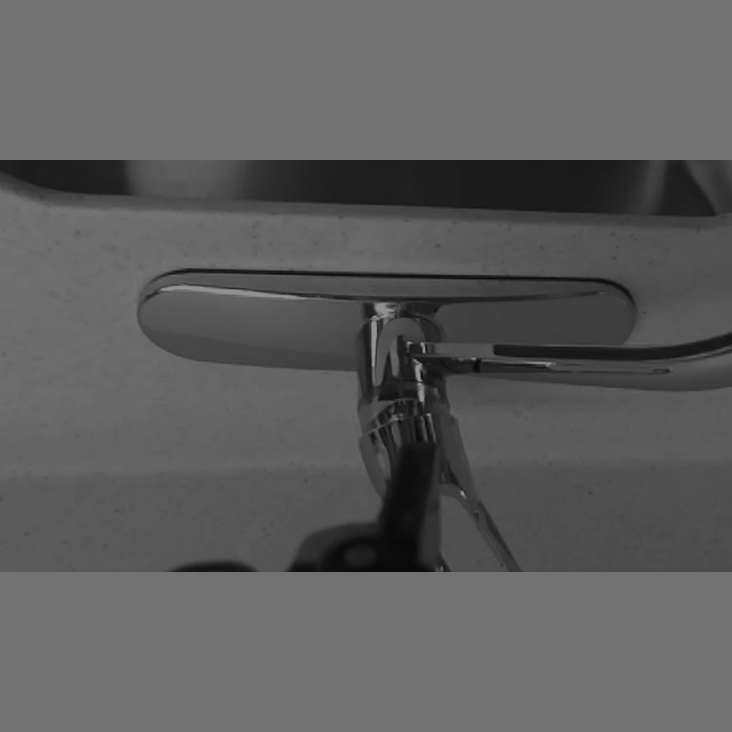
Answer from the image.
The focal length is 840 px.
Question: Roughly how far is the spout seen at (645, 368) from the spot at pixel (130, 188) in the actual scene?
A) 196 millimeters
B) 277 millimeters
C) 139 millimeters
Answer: B

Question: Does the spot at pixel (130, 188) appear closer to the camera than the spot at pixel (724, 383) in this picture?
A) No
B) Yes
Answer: A

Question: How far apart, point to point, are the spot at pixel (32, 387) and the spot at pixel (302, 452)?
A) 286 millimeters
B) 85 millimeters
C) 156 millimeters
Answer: C

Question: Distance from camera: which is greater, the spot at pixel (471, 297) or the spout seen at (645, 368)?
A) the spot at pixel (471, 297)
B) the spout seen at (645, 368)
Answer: A

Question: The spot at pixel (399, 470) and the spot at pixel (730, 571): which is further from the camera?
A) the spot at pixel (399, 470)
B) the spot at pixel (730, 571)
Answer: B

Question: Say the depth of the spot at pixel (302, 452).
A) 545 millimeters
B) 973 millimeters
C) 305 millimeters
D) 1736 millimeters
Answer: A

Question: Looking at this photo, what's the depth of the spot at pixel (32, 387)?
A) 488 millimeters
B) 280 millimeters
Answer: A

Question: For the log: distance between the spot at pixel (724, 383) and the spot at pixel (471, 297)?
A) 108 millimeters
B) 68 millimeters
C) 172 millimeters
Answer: C

